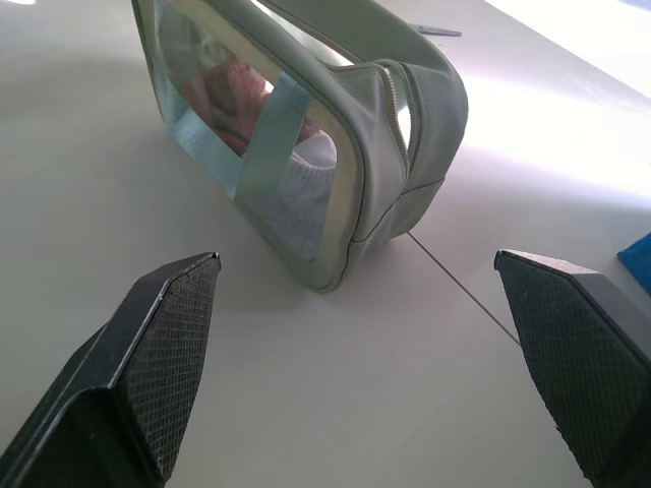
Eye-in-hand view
Which is closer to the camera if you compare the surface at <585, 304> and the surface at <270, 257>?
a: the surface at <585, 304>
b: the surface at <270, 257>
a
Which is closer to the camera if you compare the surface at <538, 36> and the surface at <377, 173>?
a: the surface at <538, 36>
b: the surface at <377, 173>
b
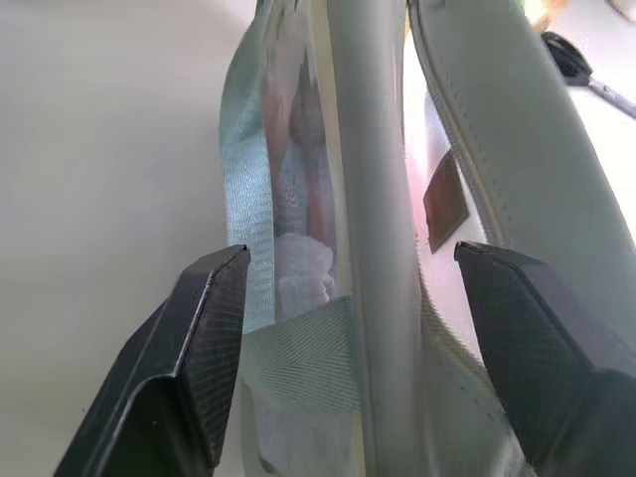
Which is closer to the camera if you compare the surface at <461, 91> and the surface at <518, 276>?
a: the surface at <518, 276>
b: the surface at <461, 91>
a
Which is closer to the camera if you compare the surface at <458, 34> and the surface at <384, 155>?
a: the surface at <384, 155>
b: the surface at <458, 34>
a
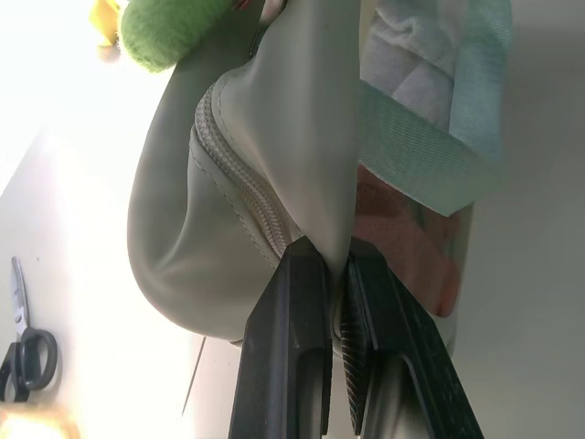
Which is closer to the camera if you compare the surface at <205, 193> and the surface at <39, 363>?
a: the surface at <39, 363>
b: the surface at <205, 193>
b
Which is closer to the camera if you compare the surface at <143, 160> and the surface at <209, 423>?
a: the surface at <209, 423>
b: the surface at <143, 160>
b
